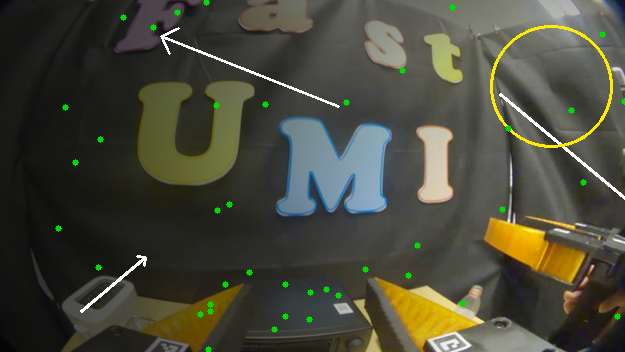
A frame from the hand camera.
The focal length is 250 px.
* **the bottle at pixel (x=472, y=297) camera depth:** 16.3 inches.
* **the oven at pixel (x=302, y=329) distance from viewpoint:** 14.4 inches.
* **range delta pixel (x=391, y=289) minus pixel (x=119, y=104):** -16.9 inches.
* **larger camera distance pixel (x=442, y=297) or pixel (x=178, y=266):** Pixel (x=442, y=297).
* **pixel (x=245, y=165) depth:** 26.1 inches.
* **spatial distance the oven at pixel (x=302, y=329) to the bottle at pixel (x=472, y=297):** 15.6 inches.
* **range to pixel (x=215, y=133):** 25.1 inches.
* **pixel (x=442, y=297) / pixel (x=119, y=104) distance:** 52.3 inches.
